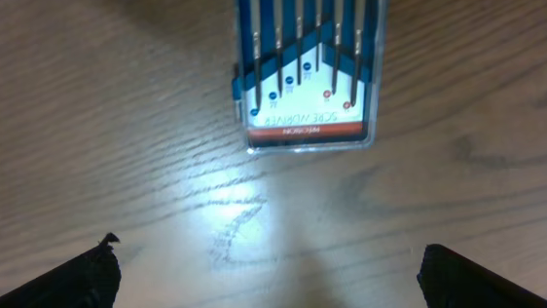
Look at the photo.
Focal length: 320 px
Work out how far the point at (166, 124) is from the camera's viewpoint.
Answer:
6.9 inches.
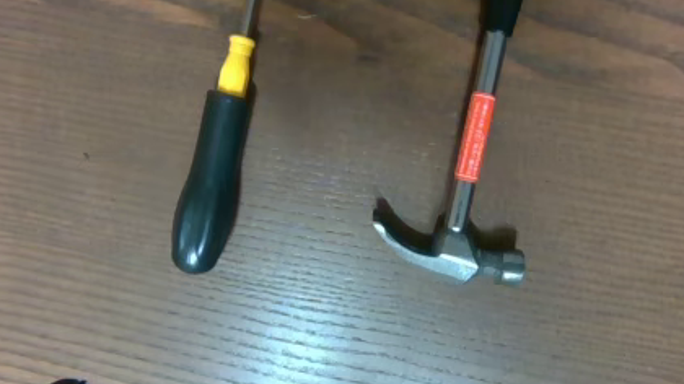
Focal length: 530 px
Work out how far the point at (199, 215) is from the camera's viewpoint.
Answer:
8.6 inches.
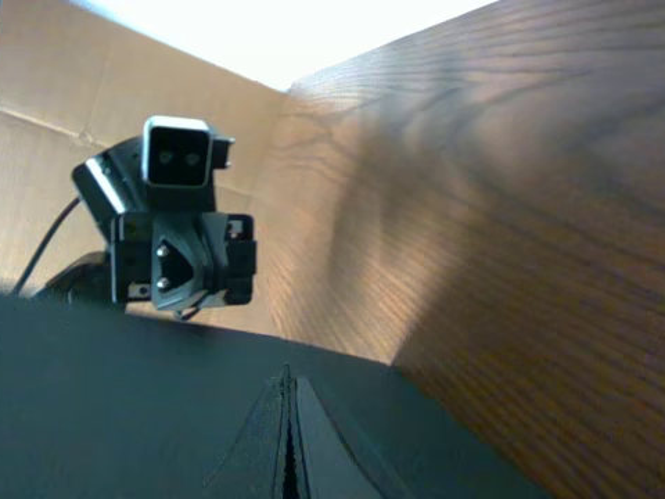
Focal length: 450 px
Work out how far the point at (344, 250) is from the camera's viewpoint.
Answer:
17.6 inches.
